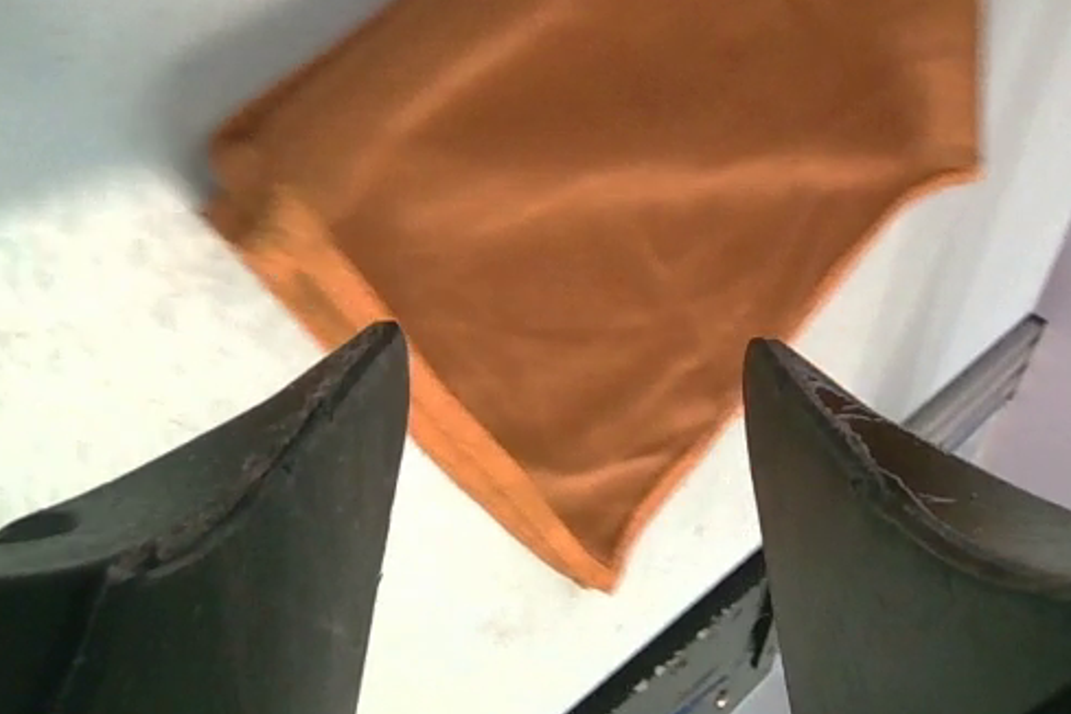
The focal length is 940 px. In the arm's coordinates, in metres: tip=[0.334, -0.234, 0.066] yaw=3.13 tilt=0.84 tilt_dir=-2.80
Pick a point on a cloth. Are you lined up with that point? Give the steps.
Cloth: at (579, 174)
Where the gripper would land if it went straight down: (369, 224)
Offset right in the image ≈ 0.061 m
Offset up in the image ≈ -0.017 m (measured in the arm's xy plane; from this camera angle, the point appears above the landing spot)
Image right, in the arm's axes = (cos(yaw), sin(yaw)) = (cos(3.13), sin(3.13)) = (-1.000, 0.012)
Image up, in the arm's axes = (-sin(yaw), cos(yaw)) = (-0.012, -1.000)
Move = offset right × image right + offset up × image up = 0.061 × (-1.000, 0.012) + (-0.017) × (-0.012, -1.000) = (-0.061, 0.018) m
Target = tip + move = (0.334, -0.234) + (-0.061, 0.018) = (0.273, -0.216) m
Length of the move = √((-0.061)² + 0.018²) = 0.064 m
Lined up (within 0.02 m)? 0.064 ≥ 0.02, so no
